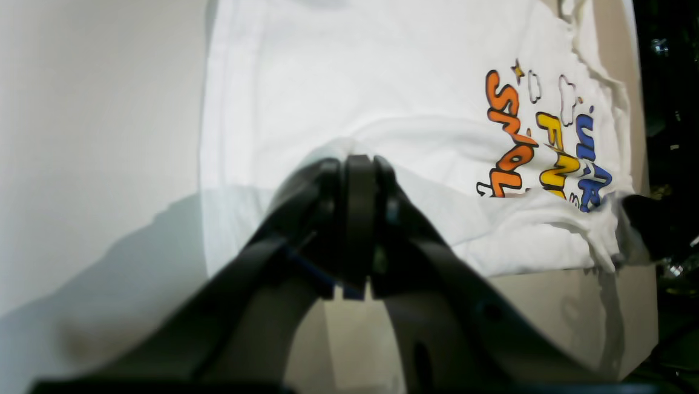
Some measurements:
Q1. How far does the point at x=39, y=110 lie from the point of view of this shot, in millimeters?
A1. 131 millimeters

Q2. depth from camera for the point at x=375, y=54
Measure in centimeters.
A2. 25 centimeters

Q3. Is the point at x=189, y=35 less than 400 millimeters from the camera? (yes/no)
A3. yes

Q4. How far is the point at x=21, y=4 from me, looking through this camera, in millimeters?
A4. 131 millimeters

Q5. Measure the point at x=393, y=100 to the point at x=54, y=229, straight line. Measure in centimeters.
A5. 21 centimeters

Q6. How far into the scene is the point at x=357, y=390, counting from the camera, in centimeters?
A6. 20 centimeters

